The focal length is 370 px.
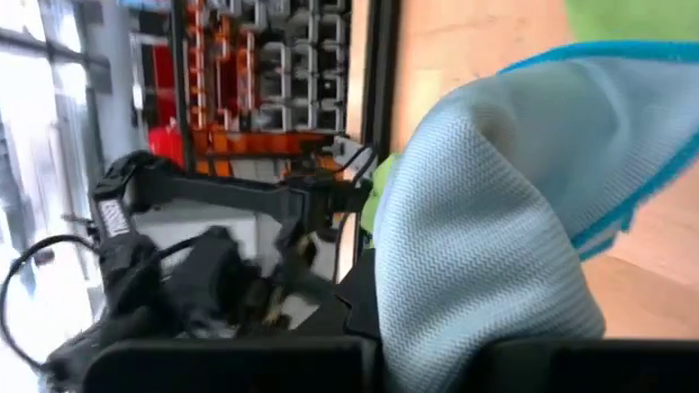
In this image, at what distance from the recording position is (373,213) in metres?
0.584

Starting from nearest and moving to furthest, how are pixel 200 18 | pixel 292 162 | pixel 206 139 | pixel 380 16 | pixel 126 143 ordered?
pixel 380 16 → pixel 200 18 → pixel 206 139 → pixel 292 162 → pixel 126 143

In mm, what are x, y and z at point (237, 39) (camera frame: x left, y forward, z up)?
(588, 1918, 825)

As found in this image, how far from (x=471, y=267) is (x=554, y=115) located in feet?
0.180

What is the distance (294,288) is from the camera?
12.67 inches

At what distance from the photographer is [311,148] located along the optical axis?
2.388 m

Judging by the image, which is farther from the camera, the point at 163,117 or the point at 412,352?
the point at 163,117

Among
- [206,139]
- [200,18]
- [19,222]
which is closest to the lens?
[200,18]

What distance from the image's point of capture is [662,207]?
235 mm

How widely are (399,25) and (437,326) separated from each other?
54.7 cm

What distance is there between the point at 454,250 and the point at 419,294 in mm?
11

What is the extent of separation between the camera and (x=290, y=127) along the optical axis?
2152 mm

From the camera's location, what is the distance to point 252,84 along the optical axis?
2.017 m

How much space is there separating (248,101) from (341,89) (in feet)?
1.742

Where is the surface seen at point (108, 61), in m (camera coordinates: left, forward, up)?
(2.314, 3.488, 1.300)

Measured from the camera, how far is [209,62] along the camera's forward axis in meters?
1.924

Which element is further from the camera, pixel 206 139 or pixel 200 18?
pixel 206 139

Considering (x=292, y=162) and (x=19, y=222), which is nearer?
(x=292, y=162)

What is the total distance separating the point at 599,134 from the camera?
0.101 metres

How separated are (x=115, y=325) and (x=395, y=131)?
0.423 metres

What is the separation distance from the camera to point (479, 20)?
384mm

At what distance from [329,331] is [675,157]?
0.109 m

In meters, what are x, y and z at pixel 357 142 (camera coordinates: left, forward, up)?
(-0.015, 0.660, 0.098)
